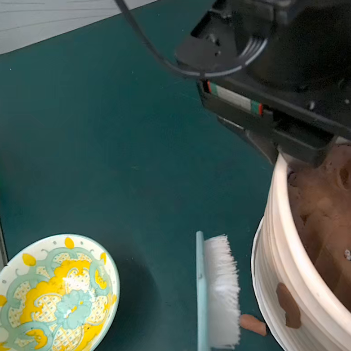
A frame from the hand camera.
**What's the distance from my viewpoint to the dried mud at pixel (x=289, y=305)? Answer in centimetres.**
18

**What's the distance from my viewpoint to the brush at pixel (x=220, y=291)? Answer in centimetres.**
10

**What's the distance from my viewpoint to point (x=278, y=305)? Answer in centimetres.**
20

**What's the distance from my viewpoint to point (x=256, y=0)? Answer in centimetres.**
11

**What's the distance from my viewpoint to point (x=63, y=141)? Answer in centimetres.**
47

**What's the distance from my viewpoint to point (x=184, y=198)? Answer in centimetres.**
40

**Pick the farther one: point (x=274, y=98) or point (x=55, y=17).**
point (x=55, y=17)

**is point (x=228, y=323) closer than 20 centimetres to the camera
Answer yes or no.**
Yes.

